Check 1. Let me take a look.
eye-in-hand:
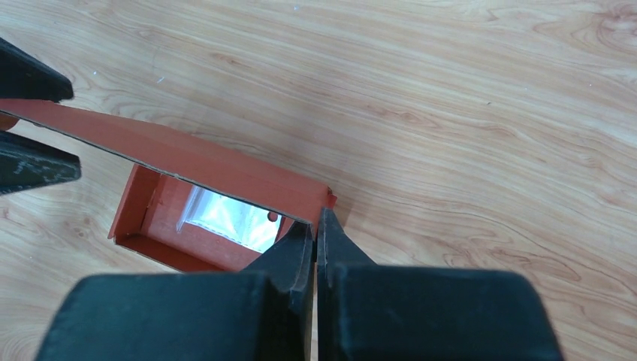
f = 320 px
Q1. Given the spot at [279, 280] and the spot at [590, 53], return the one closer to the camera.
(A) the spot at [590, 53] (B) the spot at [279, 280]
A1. B

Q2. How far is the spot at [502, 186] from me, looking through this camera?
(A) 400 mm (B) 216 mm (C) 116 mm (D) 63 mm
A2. B

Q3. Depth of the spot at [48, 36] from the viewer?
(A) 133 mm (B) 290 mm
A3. B

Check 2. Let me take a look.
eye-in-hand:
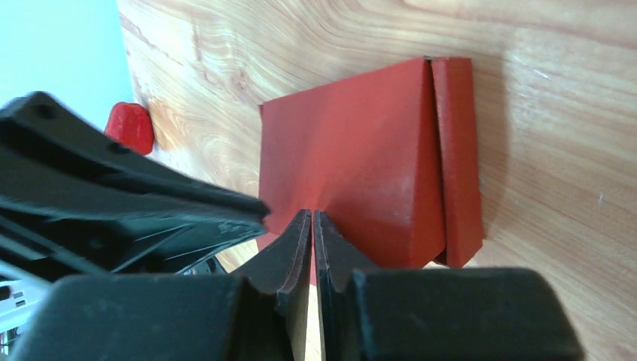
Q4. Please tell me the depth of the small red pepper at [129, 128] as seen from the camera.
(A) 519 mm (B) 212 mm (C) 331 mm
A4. A

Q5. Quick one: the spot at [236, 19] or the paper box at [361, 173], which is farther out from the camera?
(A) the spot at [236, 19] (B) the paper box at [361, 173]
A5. A

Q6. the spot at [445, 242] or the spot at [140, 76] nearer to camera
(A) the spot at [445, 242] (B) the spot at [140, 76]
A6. A

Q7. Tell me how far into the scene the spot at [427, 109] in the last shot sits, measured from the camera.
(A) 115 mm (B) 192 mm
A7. A

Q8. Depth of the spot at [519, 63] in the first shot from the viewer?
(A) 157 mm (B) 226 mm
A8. B

